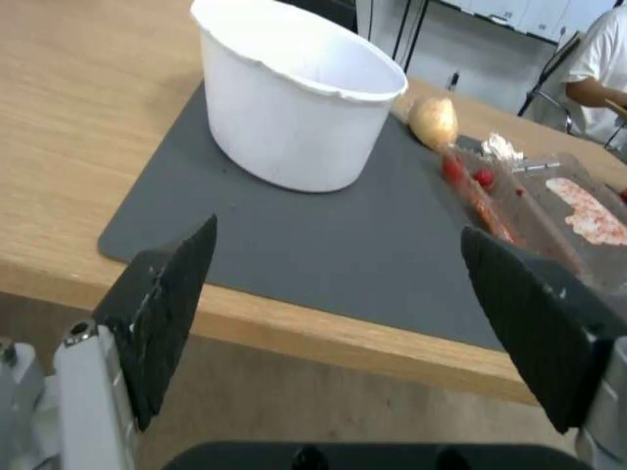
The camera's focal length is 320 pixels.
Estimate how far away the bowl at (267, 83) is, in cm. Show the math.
Actual span ≈ 17.9 cm
Opposite edges: (201, 48), (375, 142)
Apparent span = √((375 − 201)² + (142 − 48)²) = 198 px
Distance from the camera = focal length × actual span ÷ apparent span = 320 × 17.9 ÷ 198 = 28.9 cm
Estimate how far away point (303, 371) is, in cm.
110.2
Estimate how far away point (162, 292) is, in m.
0.089
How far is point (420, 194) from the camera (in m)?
0.389
